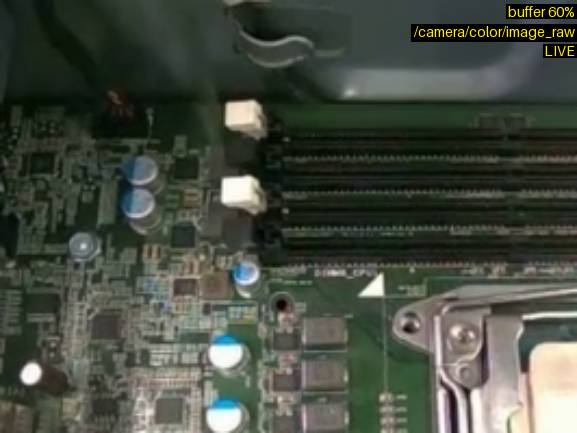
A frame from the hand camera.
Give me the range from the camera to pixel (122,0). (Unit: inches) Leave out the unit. 6.9
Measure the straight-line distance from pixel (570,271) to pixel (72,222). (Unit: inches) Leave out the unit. 5.2
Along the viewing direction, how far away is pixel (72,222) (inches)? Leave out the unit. 7.9
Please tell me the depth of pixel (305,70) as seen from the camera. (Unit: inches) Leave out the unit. 7.9
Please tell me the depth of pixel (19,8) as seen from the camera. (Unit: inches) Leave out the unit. 6.8
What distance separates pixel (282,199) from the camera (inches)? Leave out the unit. 7.6
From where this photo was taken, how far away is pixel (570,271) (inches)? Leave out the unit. 7.2
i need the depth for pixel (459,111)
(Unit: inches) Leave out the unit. 8.0
